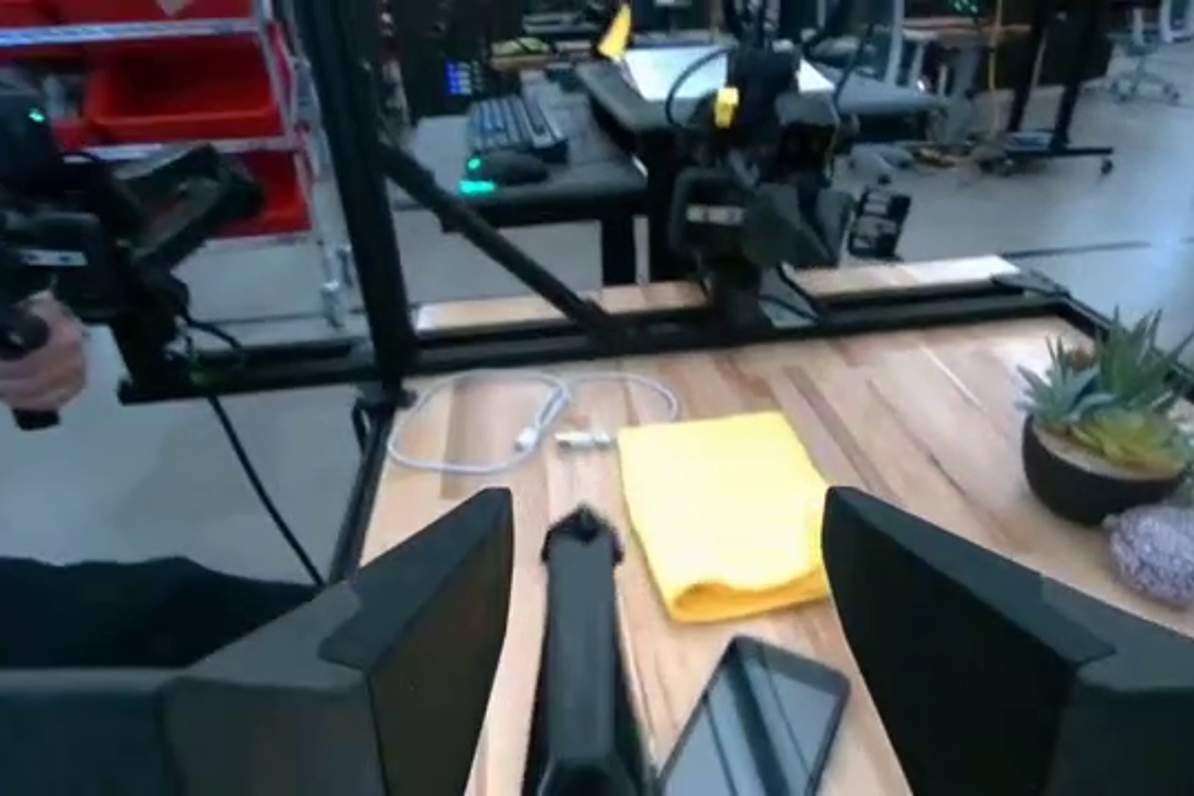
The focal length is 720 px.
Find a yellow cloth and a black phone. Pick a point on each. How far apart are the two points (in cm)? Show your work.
Yellow cloth: at (724, 483), depth ≈ 55.6 cm
Black phone: at (752, 748), depth ≈ 38.7 cm
Offset in the image plane ≈ 12.5 cm
Depth offset = 55.6 - 38.7 = 16.9 cm
Total distance = √(offset in the image plane² + depth offset²) = √(12.5² + 16.9²) = 21.0 cm
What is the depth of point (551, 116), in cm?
132.1
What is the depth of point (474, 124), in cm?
125.1
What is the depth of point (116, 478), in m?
2.054
